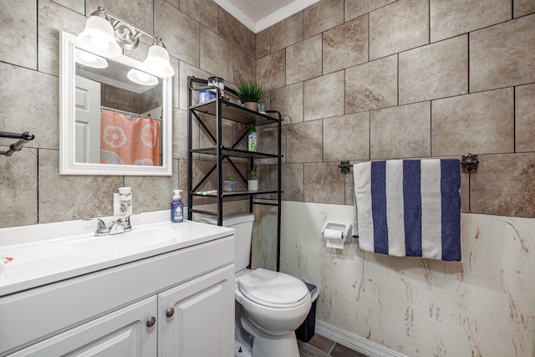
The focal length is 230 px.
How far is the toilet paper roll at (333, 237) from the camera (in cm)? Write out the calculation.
Edges: (323, 236), (343, 236)
Actual span ~ 13.2 cm
Apparent span = 343 - 323 = 20 px
Distance from the camera = focal length * actual span / apparent span = 230 * 13.2 / 20 = 151.8 cm
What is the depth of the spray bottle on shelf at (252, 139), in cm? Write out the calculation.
Edges: (252, 124), (252, 151)
Actual span ~ 21.0 cm
Apparent span = 151 - 124 = 27 px
Distance from the camera = focal length * actual span / apparent span = 230 * 21.0 / 27 = 178.9 cm
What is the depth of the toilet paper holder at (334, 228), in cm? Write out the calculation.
Edges: (321, 229), (352, 233)
Actual span ~ 20.7 cm
Apparent span = sqrt((352 - 321)**2 + (233 - 229)**2) = 31 px
Distance from the camera = focal length * actual span / apparent span = 230 * 20.7 / 31 = 153.6 cm
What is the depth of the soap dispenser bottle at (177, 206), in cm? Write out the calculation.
Edges: (177, 189), (177, 222)
Actual span ~ 20.2 cm
Apparent span = 222 - 189 = 33 px
Distance from the camera = focal length * actual span / apparent span = 230 * 20.2 / 33 = 140.8 cm
